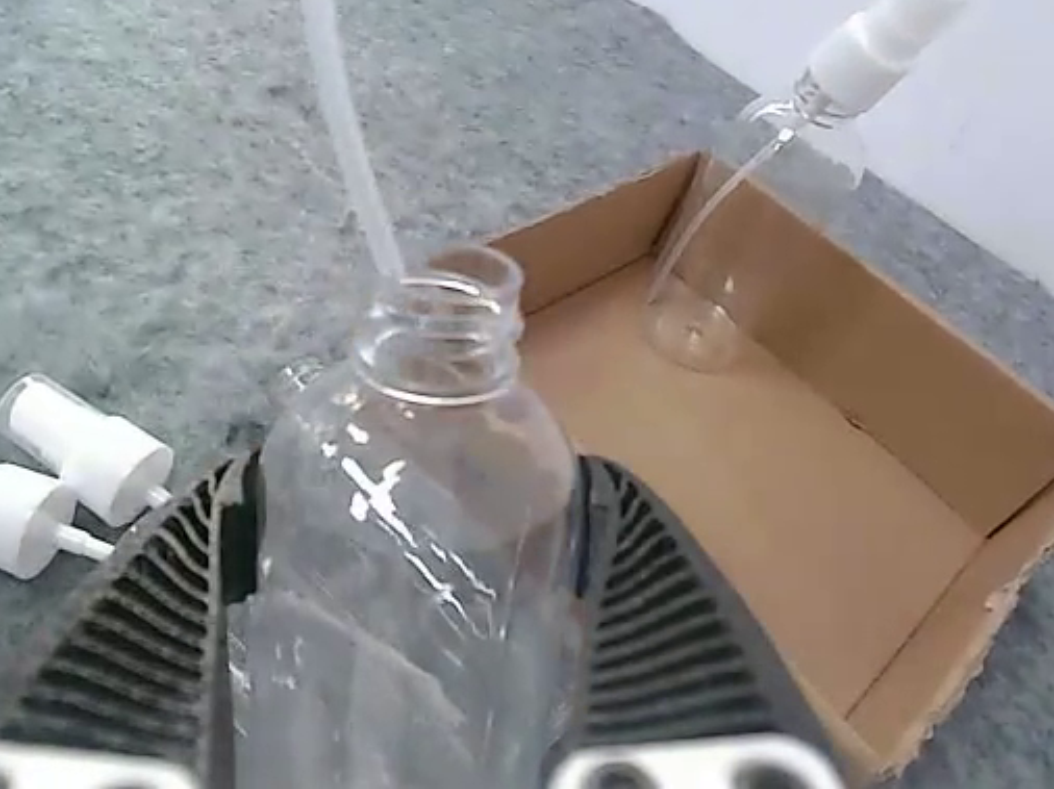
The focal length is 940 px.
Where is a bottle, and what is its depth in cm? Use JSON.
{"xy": [413, 621], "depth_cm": 12.0}
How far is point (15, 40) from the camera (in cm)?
39.7
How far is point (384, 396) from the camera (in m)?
0.121
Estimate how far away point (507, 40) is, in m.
0.503
